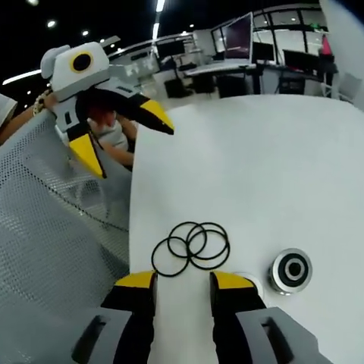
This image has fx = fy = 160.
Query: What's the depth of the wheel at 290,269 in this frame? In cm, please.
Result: about 9.8cm
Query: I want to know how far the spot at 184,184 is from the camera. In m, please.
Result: about 0.222m
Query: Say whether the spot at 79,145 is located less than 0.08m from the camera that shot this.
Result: no
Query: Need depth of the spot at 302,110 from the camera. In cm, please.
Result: about 35.1cm
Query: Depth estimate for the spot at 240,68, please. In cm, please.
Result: about 43.1cm
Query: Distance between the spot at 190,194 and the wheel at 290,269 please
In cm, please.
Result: about 14.7cm
